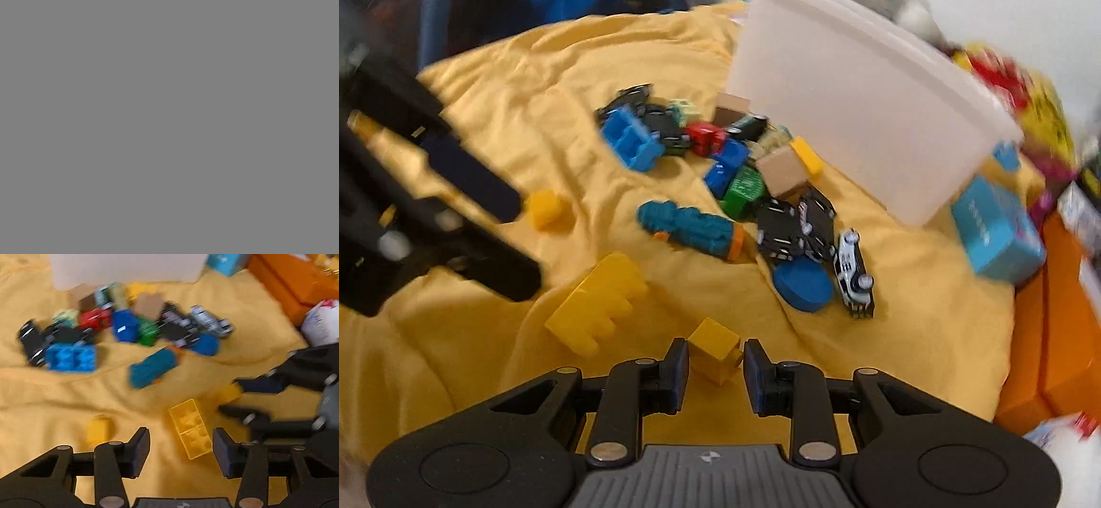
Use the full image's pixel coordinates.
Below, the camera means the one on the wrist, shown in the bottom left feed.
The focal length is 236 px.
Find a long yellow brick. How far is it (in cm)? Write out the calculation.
Pixel: (191, 428)
Opposite edges: (181, 402), (202, 455)
Size in pixels = sqrt((202 - 181)^2 + (455 - 402)^2) = 57 px
Physical size: about 5.0 cm
Distance = focal length * physical size / size in pixels = 236 * 5.0 / 57 = 20.7 cm
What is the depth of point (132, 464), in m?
0.105
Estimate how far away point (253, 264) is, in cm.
46.4
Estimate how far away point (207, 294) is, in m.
0.365
